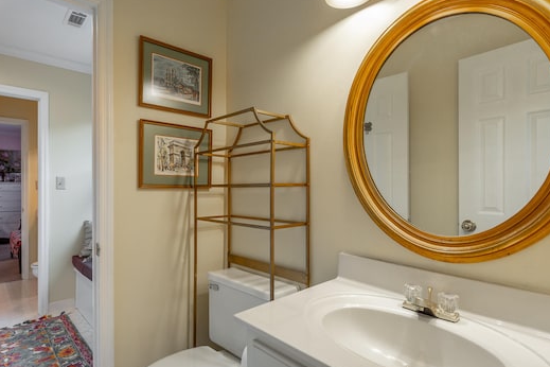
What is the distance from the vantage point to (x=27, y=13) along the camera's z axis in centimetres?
201

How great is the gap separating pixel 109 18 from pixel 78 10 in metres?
0.15

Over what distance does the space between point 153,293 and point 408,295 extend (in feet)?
4.04

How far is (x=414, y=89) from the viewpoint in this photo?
1.14 metres

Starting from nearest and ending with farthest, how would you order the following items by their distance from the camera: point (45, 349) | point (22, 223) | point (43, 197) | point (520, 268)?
point (520, 268) → point (45, 349) → point (43, 197) → point (22, 223)

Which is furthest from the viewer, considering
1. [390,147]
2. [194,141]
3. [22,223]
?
[22,223]

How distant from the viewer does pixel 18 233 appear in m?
4.19

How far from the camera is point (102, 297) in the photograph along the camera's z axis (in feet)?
4.46

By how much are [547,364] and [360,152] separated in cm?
79

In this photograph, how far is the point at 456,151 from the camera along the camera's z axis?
104cm

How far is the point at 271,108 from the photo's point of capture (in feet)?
5.27

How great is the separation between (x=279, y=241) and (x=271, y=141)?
0.55 m

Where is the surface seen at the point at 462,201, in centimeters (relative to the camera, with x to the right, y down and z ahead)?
(60, 6, 103)

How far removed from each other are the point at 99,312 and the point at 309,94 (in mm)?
1435

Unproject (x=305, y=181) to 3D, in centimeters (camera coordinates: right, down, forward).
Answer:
(14, -1, 144)

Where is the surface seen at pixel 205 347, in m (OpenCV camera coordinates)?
(-0.35, 0.82, 1.46)

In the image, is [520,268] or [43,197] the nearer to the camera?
[520,268]

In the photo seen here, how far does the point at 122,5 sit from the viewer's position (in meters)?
1.45

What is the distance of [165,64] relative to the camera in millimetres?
1594

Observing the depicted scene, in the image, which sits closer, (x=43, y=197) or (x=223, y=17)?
(x=223, y=17)

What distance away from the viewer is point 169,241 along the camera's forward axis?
1.62 meters

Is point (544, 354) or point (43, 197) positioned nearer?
point (544, 354)

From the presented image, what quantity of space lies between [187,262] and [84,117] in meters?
2.24
